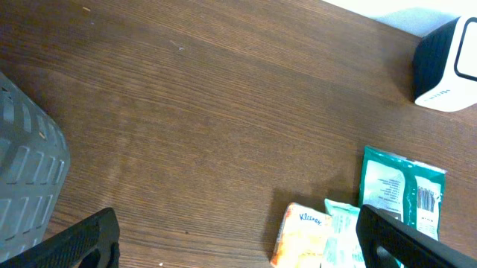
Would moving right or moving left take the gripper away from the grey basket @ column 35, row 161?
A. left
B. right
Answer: B. right
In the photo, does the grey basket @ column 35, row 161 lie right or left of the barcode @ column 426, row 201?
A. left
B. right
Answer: A. left
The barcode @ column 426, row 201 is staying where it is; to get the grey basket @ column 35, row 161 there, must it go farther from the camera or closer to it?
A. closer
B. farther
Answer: B. farther
